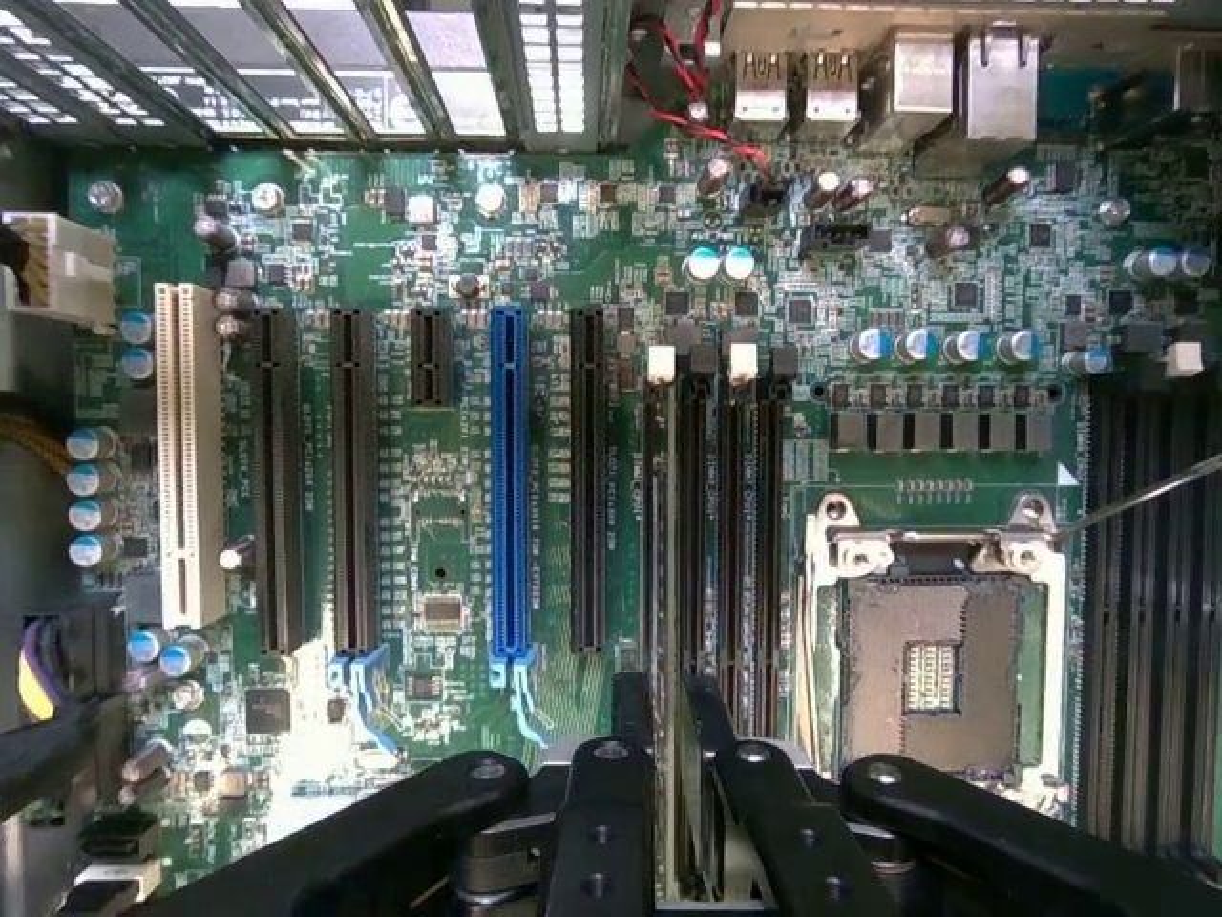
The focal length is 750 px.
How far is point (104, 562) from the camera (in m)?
0.20
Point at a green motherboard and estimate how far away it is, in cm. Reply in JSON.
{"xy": [480, 230], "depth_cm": 20.0}
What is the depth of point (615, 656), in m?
0.21
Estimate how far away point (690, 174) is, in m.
0.20
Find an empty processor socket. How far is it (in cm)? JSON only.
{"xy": [936, 652], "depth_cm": 20.7}
